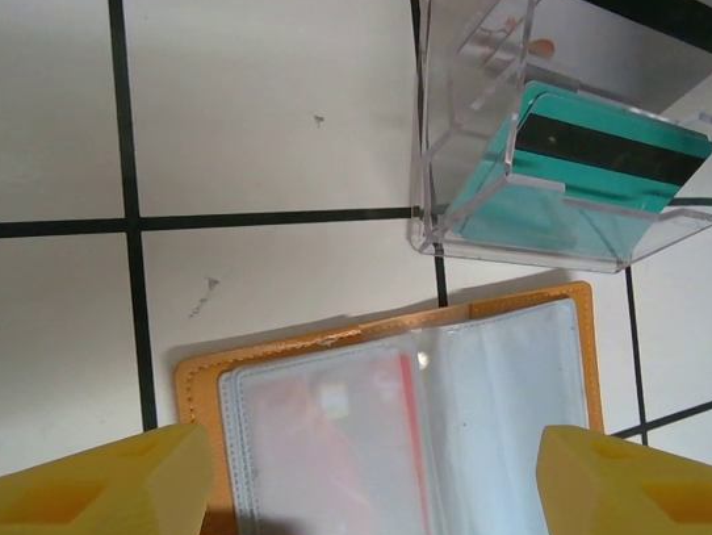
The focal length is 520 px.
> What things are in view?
Cards, a clear plastic holder, an open wallet with clear sleeves, yellow gripper fingers, white tiles
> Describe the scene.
A clear plastic holder with cards in it, one of them teal with a black stripe, stands on a white tiled surface with dark grout lines. Below it lies an open tan wallet with stitched edges and clear plastic sleeves. Two yellow gripper fingers reach in from the lower corners.
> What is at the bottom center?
It is an open tan wallet with clear plastic sleeves.
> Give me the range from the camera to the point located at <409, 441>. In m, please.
about 0.169 m
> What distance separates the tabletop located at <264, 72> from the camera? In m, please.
about 0.161 m
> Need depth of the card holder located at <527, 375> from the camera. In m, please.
about 0.186 m
